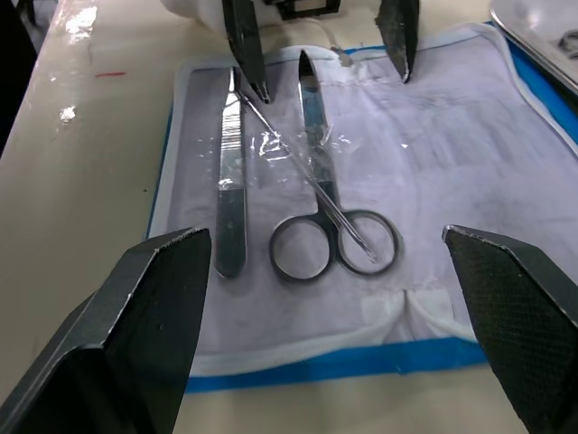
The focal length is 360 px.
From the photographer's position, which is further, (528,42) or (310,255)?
(528,42)

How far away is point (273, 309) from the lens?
0.354ft

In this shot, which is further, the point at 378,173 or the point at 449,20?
the point at 449,20

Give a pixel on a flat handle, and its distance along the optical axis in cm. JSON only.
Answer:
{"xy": [229, 186], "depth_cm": 13.6}

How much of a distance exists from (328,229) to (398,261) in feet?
0.09

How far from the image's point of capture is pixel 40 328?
11.3 cm

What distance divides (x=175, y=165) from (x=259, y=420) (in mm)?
96

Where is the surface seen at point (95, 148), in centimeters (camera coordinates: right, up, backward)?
(-8.7, 2.9, -15.6)

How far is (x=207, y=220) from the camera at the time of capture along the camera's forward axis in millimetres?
128

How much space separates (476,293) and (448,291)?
0.079ft

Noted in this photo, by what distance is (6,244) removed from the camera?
5.12 inches

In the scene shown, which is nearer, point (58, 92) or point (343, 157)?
point (343, 157)

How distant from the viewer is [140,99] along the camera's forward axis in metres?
0.17

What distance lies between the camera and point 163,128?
162mm

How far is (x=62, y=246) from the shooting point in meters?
0.13

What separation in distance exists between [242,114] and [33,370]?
0.420 ft

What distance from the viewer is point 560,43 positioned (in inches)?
7.83

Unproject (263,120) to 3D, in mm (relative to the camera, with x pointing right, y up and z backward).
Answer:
(-11, 41, -155)
